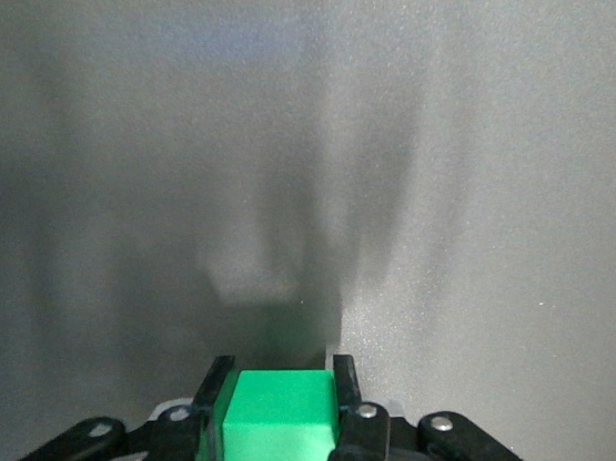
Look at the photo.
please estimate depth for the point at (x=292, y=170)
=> 15.0cm
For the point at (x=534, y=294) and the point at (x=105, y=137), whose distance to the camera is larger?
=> the point at (x=534, y=294)
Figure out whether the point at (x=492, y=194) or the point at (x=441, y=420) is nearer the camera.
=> the point at (x=441, y=420)
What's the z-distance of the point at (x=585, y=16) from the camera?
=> 13.8cm
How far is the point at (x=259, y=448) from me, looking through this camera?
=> 12.0cm
